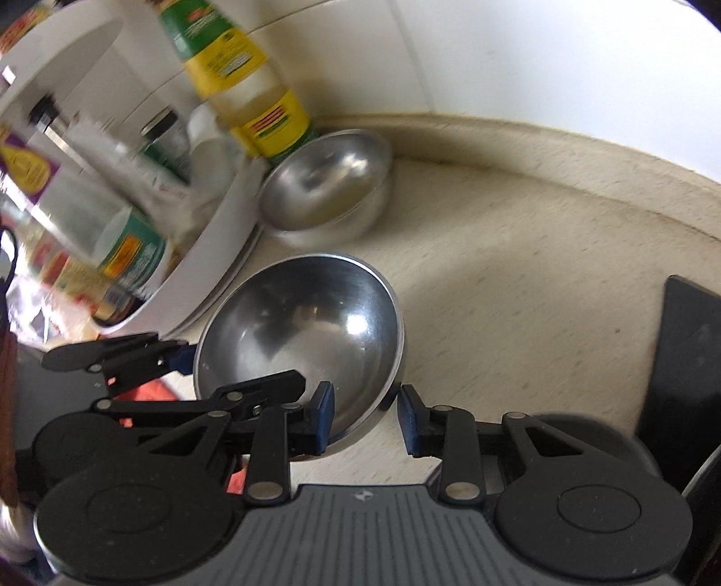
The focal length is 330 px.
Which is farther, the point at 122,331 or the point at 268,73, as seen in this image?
the point at 122,331

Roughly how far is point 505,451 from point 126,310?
35.7 cm

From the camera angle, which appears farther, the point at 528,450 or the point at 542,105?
the point at 542,105

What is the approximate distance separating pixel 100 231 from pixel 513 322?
1.029ft

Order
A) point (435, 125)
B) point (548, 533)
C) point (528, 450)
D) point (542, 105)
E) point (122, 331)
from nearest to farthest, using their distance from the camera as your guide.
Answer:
point (548, 533) → point (528, 450) → point (542, 105) → point (435, 125) → point (122, 331)

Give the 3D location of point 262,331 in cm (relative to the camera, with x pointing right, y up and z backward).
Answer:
(-5.8, -1.0, -18.8)

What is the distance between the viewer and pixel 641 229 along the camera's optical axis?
184 millimetres

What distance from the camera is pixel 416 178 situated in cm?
28.6

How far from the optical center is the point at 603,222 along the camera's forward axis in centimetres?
20.0

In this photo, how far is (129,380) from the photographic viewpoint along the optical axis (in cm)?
16.1

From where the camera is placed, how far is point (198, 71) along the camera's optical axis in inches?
7.94

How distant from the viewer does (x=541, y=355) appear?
0.604ft

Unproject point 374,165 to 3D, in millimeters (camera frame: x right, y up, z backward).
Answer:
(9, 115, -246)

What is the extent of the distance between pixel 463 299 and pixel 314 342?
4.07 inches

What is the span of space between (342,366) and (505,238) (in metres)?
0.152

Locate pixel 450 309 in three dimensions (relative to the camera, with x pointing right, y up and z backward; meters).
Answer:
(0.059, 0.002, -0.221)

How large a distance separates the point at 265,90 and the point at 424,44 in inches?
5.43

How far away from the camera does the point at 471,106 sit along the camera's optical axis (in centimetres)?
22.6

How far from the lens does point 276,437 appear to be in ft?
0.252

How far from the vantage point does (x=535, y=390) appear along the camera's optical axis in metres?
0.177

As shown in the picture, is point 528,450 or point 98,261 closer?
point 528,450

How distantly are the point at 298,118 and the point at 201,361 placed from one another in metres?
0.236

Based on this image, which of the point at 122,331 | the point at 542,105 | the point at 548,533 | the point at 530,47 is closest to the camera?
the point at 548,533
